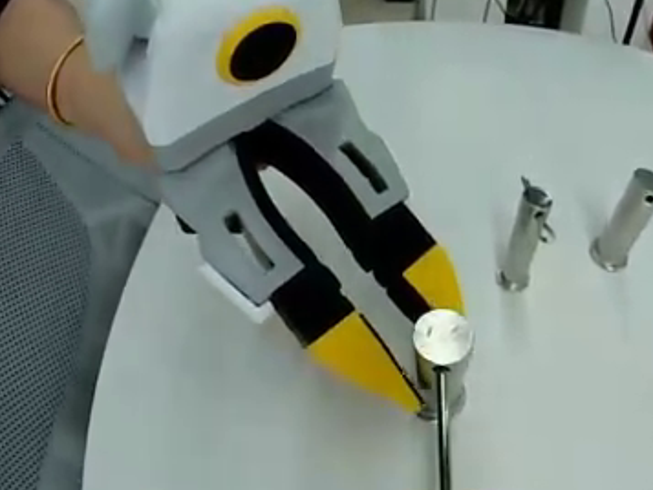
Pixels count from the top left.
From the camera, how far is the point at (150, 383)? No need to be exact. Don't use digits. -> Two hundred two millimetres
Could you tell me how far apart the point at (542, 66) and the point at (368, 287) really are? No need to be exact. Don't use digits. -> Three hundred forty millimetres
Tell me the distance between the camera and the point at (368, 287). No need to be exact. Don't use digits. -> Two hundred eight millimetres
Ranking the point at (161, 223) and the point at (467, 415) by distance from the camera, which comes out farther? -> The point at (161, 223)
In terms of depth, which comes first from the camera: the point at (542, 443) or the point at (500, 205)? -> The point at (542, 443)
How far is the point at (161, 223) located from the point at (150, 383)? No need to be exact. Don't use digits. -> One hundred thirty millimetres
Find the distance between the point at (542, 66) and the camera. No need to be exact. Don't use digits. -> Three hundred fifty-four millimetres
